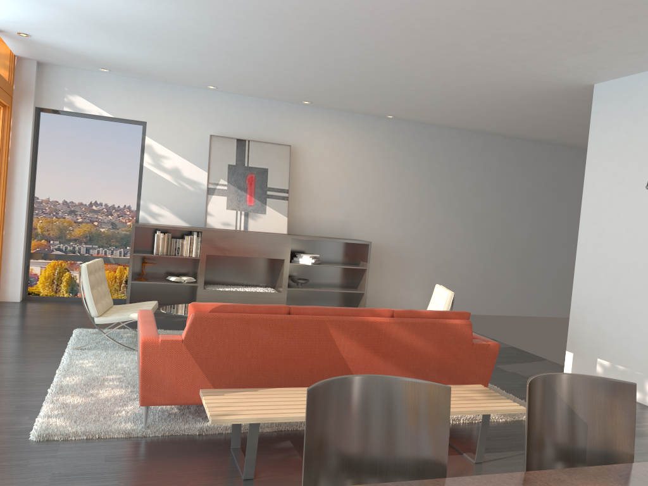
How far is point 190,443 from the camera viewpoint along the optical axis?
11.3 ft

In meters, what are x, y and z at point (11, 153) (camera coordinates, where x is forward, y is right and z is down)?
(7.23, -4.03, -1.09)

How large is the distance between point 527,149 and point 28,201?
26.4 ft

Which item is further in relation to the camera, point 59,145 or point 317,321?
point 59,145

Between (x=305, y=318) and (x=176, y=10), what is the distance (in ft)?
9.97

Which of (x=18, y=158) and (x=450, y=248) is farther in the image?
(x=450, y=248)

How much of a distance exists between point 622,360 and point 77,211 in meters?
6.86

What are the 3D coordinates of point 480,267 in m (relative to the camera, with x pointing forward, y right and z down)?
(9.83, 2.74, 0.52)

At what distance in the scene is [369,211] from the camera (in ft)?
29.7

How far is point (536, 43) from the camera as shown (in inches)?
194

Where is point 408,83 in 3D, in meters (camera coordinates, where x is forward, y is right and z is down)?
(6.73, 1.01, -1.85)

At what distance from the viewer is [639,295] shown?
5328mm

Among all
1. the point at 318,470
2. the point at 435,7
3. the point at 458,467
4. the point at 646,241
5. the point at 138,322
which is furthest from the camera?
the point at 646,241

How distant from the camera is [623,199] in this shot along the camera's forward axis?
5579 mm

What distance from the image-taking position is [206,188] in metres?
8.19

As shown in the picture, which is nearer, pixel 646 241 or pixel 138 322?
pixel 138 322

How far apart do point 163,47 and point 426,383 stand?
5440 millimetres

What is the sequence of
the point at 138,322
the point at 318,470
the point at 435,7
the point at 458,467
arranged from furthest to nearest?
the point at 435,7 → the point at 138,322 → the point at 458,467 → the point at 318,470

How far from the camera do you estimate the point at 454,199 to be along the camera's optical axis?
376 inches

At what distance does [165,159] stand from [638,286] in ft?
19.9

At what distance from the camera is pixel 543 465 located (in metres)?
1.97

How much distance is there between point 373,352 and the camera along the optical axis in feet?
12.8

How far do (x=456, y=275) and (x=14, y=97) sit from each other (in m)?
7.16
